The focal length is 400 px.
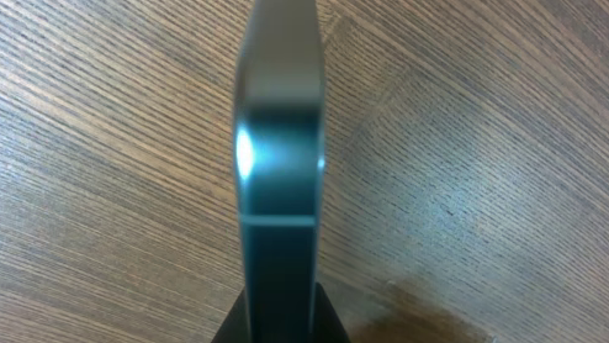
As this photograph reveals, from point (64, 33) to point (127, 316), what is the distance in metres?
0.13

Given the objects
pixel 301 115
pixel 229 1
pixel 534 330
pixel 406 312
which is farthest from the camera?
pixel 534 330

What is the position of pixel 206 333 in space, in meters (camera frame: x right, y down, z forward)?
(-0.051, 0.084, 0.207)

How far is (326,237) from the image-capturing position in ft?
0.64

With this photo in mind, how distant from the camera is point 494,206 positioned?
20.4cm

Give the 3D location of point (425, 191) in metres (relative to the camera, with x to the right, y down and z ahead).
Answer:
(0.058, 0.010, 0.194)

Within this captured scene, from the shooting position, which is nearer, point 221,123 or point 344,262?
point 221,123

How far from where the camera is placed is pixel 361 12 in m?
0.16

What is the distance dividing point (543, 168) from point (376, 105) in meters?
0.09

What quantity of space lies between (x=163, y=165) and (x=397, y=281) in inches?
5.22

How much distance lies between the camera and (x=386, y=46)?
0.16 m

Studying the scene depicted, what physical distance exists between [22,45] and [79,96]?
2.6 centimetres

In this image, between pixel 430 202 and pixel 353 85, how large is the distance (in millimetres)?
72

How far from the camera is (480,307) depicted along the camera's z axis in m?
0.23

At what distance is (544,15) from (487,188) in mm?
80

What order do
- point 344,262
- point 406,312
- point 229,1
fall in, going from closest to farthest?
point 229,1, point 344,262, point 406,312

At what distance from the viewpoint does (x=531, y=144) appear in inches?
7.63

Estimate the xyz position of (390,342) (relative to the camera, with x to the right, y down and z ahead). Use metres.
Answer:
(0.048, 0.097, 0.230)

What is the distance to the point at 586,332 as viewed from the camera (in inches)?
10.02

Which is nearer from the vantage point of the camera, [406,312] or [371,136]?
[371,136]

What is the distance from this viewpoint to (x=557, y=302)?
240 mm

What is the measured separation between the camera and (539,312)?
0.24m

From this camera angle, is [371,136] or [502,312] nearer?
[371,136]
